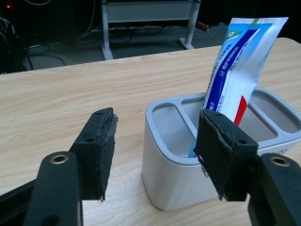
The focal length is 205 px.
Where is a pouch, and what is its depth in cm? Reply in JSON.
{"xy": [240, 66], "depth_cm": 19.0}
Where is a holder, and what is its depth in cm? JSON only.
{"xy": [181, 179], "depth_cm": 17.6}
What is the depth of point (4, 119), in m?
0.33
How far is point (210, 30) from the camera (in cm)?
214.2
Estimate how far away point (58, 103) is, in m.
0.36
